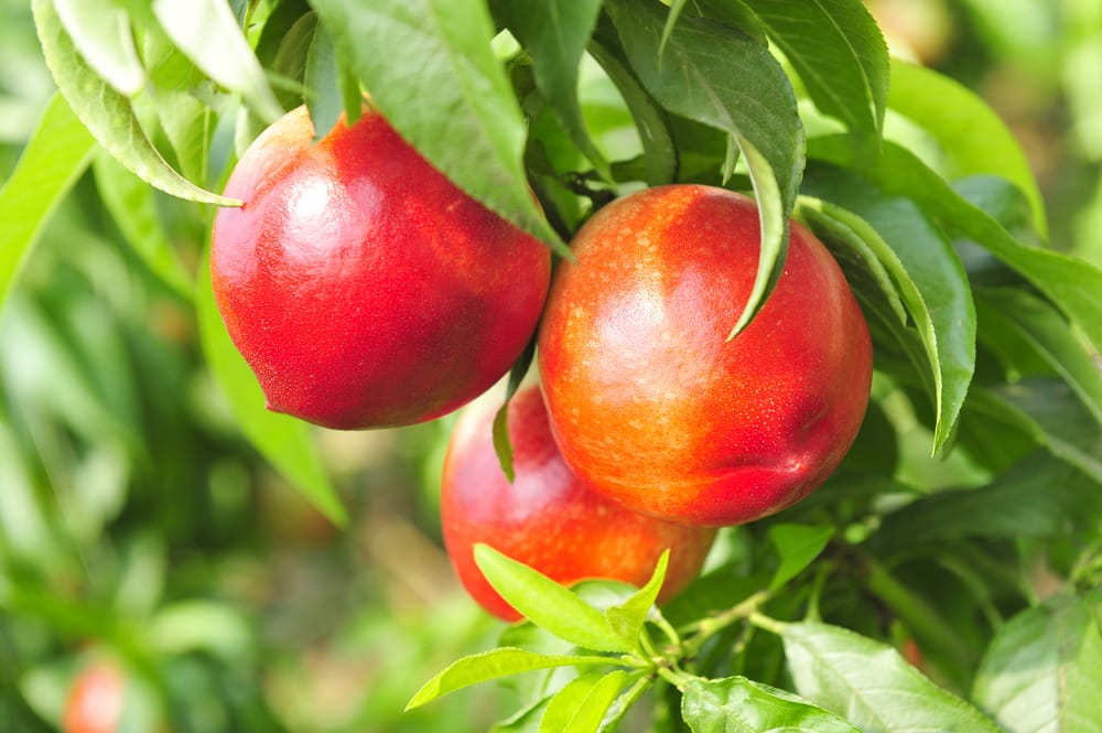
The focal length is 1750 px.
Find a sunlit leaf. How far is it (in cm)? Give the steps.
Pixel: (492, 669)
Endpoints: (406, 707), (608, 658)
Apparent size = sqrt((608 - 406)**2 + (707 - 658)**2) = 208 px
Actual size ~ 4.0 cm
Depth = focal length * actual size / apparent size = 1750 * 4.0 / 208 = 33.7 cm
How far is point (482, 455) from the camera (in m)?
0.400
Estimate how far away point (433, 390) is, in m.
0.338
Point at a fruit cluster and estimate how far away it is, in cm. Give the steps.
Pixel: (607, 351)
Endpoints: (216, 240), (844, 450)
Apparent size = sqrt((844 - 216)**2 + (450 - 240)**2) = 662 px
Actual size ~ 12.5 cm
Depth = focal length * actual size / apparent size = 1750 * 12.5 / 662 = 33.0 cm
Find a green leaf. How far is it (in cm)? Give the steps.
Pixel: (917, 282)
Endpoints: (851, 172), (965, 395)
Apparent size = sqrt((965 - 851)**2 + (395 - 172)**2) = 250 px
Actual size ~ 5.0 cm
Depth = focal length * actual size / apparent size = 1750 * 5.0 / 250 = 35.0 cm
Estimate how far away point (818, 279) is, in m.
0.330
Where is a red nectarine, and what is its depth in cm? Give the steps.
Pixel: (369, 279)
Endpoints: (227, 190), (508, 365)
Apparent size = sqrt((508 - 227)**2 + (365 - 190)**2) = 331 px
Actual size ~ 6.1 cm
Depth = focal length * actual size / apparent size = 1750 * 6.1 / 331 = 32.3 cm
